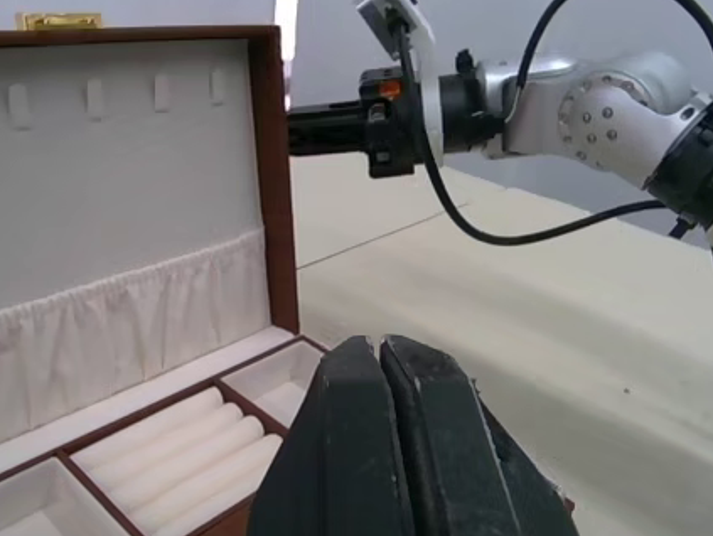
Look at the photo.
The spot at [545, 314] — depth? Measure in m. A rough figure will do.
Around 0.56 m.
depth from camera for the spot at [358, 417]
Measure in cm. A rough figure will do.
The camera is 7 cm from the spot at [358, 417].
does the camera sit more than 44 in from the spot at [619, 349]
No
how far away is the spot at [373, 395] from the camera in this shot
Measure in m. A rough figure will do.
That's 0.07 m.
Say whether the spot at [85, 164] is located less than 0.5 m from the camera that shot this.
Yes
